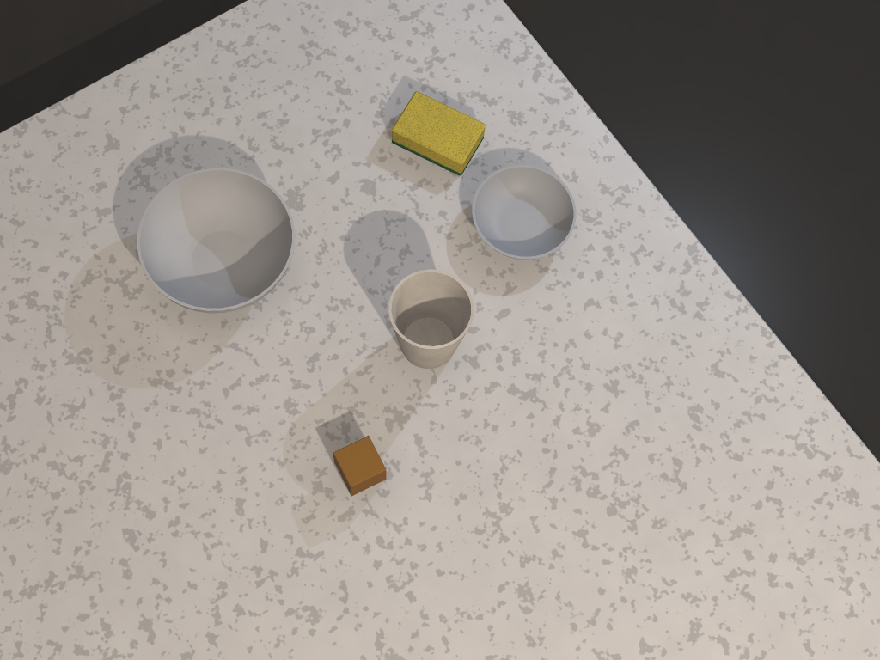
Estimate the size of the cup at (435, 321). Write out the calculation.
True span ~ 9.4 cm
Endpoints: (417, 272), (449, 358)
Span in pixels = sqrt((449 - 417)**2 + (358 - 272)**2) = 92 px
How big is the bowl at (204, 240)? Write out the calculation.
True span ~ 16.4 cm
Endpoints: (137, 240), (294, 240)
Span in pixels = 294 - 137 = 157 px
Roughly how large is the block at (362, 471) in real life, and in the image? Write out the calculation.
True span ~ 4.8 cm
Endpoints: (349, 444), (370, 486)
Span in pixels = sqrt((370 - 349)**2 + (486 - 444)**2) = 47 px
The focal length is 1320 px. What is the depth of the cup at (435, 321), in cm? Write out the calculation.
Distance from the camera = focal length * true span / span in pixels = 1320 * 9.4 / 92 = 134.9 cm
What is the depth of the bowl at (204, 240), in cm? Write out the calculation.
Distance from the camera = focal length * true span / span in pixels = 1320 * 16.4 / 157 = 137.9 cm
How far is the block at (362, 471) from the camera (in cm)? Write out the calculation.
Distance from the camera = focal length * true span / span in pixels = 1320 * 4.8 / 47 = 134.8 cm
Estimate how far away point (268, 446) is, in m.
1.365
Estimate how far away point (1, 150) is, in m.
1.473
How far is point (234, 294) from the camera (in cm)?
141.7
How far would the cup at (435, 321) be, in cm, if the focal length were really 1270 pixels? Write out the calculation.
Distance from the camera = focal length * true span / span in pixels = 1270 * 9.4 / 92 = 129.8 cm
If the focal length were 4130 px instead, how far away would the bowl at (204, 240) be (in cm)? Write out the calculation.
Distance from the camera = focal length * true span / span in pixels = 4130 * 16.4 / 157 = 431.4 cm
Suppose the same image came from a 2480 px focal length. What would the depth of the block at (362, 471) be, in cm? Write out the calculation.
Distance from the camera = focal length * true span / span in pixels = 2480 * 4.8 / 47 = 253.3 cm
